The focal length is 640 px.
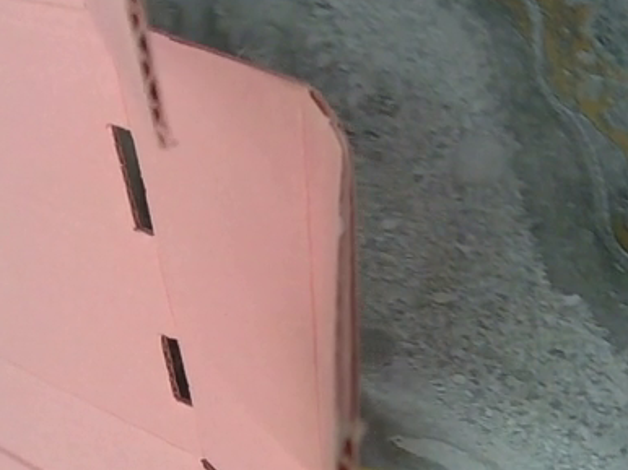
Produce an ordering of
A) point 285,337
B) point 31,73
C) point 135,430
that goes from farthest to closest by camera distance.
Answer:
point 135,430 > point 31,73 > point 285,337

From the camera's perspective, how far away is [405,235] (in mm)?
160

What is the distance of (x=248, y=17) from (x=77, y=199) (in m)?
0.067

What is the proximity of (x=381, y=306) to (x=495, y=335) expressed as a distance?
2.9 cm

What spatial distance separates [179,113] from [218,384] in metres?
0.061

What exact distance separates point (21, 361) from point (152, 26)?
0.104 metres

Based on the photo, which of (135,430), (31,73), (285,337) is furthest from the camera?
(135,430)

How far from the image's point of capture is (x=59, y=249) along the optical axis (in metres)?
0.162

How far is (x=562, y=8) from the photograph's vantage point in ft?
0.477

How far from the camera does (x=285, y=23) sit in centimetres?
17.0

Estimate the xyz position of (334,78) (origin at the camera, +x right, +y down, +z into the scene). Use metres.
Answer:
(0.005, -0.040, 0.165)

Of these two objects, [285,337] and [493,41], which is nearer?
[285,337]

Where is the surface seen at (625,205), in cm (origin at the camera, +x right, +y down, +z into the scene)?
(7.0, -0.7, 14.1)

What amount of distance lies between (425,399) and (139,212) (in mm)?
84

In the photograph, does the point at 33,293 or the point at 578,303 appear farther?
the point at 33,293

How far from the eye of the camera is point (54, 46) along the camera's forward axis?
0.142 meters

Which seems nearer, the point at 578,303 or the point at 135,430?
the point at 578,303

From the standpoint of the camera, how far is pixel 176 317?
14.7cm

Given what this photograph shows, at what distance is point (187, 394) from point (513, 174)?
9.4cm

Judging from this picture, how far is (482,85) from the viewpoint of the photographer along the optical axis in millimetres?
152

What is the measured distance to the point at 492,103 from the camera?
0.496 ft

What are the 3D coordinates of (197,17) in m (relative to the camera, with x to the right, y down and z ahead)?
(-0.032, -0.060, 0.179)

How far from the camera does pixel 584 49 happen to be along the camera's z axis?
0.144m
